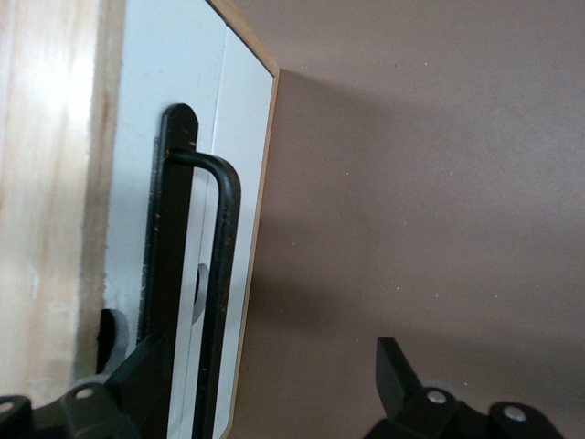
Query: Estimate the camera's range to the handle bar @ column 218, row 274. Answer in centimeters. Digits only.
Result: 15.9
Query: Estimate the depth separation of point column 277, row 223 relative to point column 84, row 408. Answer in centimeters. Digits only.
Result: 22.2
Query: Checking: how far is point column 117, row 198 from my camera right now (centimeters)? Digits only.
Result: 13.1
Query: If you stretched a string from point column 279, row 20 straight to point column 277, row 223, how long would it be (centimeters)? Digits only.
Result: 17.6
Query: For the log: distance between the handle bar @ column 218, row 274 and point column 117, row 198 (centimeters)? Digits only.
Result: 5.4
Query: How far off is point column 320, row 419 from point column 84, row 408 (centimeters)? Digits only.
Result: 27.8
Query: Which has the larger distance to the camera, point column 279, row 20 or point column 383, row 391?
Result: point column 279, row 20
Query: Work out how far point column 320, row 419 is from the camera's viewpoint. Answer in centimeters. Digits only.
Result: 33.0
